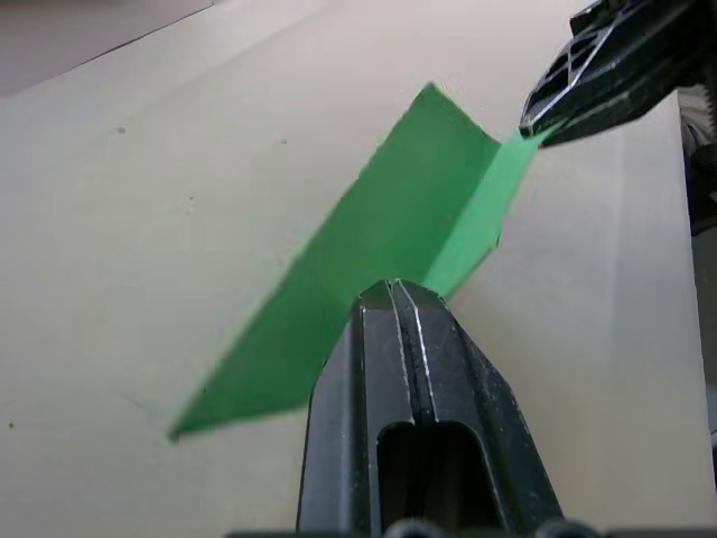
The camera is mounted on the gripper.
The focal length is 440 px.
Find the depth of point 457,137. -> 15.8 centimetres
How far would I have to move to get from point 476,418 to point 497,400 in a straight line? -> 0.6 centimetres
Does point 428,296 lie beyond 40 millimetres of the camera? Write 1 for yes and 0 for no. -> 1
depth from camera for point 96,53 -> 29.2 centimetres
